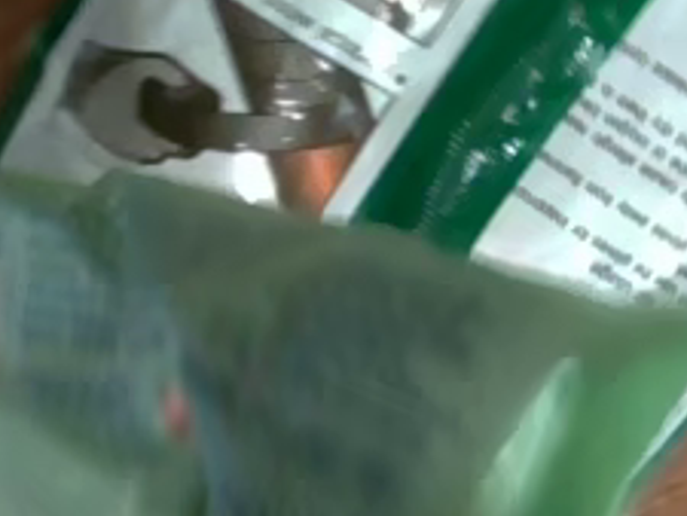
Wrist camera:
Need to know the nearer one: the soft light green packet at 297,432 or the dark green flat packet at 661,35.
soft light green packet
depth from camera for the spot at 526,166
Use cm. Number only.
16.1
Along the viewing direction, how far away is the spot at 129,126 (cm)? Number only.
17.0
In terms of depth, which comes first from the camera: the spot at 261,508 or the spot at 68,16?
spot at 261,508
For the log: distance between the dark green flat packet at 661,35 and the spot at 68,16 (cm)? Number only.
9.9
